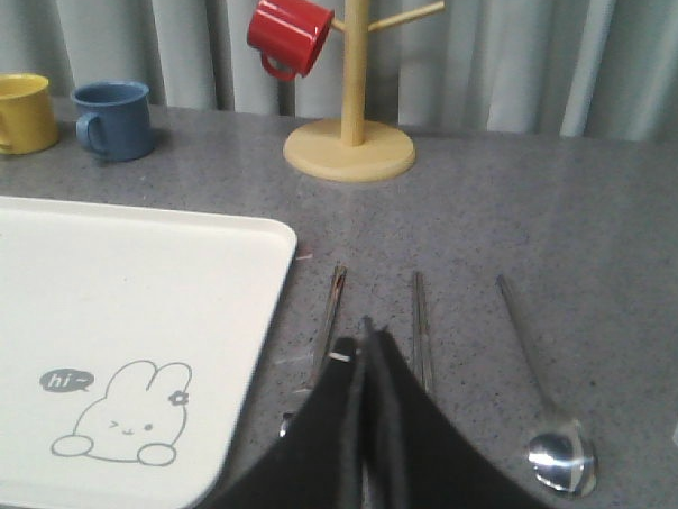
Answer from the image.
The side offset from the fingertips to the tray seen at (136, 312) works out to 16 cm to the left.
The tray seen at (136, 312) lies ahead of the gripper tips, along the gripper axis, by 24 cm.
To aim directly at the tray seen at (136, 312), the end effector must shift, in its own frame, down.
